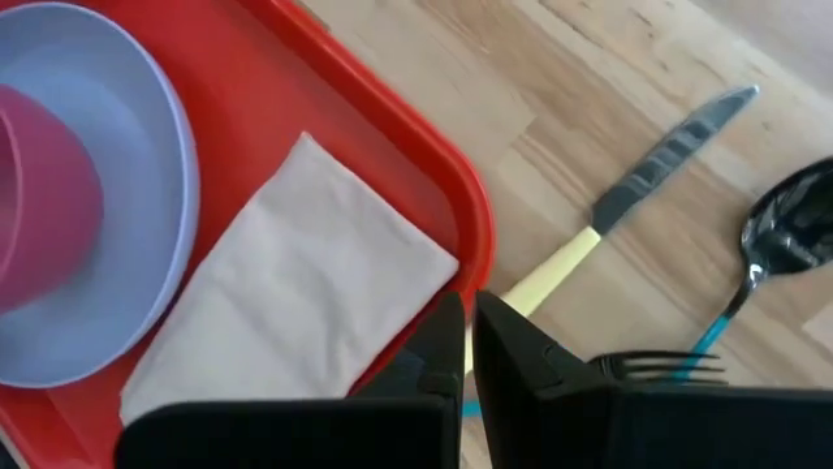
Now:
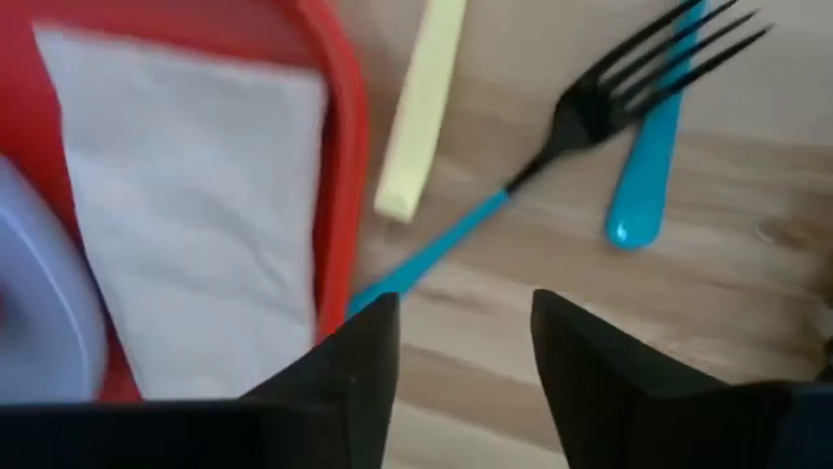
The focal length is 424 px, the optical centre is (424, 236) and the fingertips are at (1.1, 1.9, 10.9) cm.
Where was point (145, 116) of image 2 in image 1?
[326, 213]
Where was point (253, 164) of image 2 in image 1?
[378, 282]
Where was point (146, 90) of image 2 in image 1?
[341, 202]
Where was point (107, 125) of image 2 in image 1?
[297, 203]
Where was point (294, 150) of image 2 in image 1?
[414, 291]
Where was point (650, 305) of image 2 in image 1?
out of view
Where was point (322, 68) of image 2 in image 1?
[460, 254]
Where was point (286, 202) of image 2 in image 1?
[384, 318]
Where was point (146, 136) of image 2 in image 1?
[316, 222]
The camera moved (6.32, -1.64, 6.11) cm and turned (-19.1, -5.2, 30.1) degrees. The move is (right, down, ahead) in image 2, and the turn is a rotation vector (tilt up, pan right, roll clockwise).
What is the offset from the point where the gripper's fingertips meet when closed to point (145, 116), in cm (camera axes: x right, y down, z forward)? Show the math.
Match in image 1: (326, 213)
Lens distortion: small
With the camera's turn undone = (326, 213) rotated by (19.1, 5.2, -30.1) degrees = (325, 118)
Parallax in x = 325 - 145 = 180 px
Pixels from centre = 325 - 424 = -99 px
Depth = (focal length × move right - pixels from centre × move ahead) / parallax = (424 × 6.32 - (-99) × 6.11) / 180 = (2679.68 - (-604.89)) / 180 = 3284.57 / 180 = 18.2 cm
Right of the camera ≈ -12.2 cm
Down from the camera ≈ -5.2 cm
Offset = (right, down, depth) - fingertips = (-12.2, -5.2, 18.2) - (1.1, 1.9, 10.9) = (-13.3, -7.1, 7.3) cm
Between the fingers? no
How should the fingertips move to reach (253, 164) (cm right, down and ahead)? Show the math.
Match in image 1: (378, 282)
Lens distortion: small
With the camera's turn undone = (378, 282) rotated by (19.1, 5.2, -30.1) degrees = (408, 153)
Parallax in x = 408 - 253 = 155 px
Pixels from centre = 408 - 424 = -16 px
Depth = (focal length × move right - pixels from centre × move ahead) / parallax = (424 × 6.32 - (-16) × 6.11) / 155 = (2679.68 - (-97.76)) / 155 = 2777.44 / 155 = 17.9 cm
Right of the camera = (x - centre x) × depth / focal length = (253 - 424) × 17.9 / 424 = -7.2 cm
Down from the camera = (y - centre y) × depth / focal length = (164 - 236) × 17.9 / 424 = -3.0 cm
Offset = (right, down, depth) - fingertips = (-7.2, -3.0, 17.9) - (1.1, 1.9, 10.9) = (-8.3, -4.9, 7.0) cm
Between the fingers? no
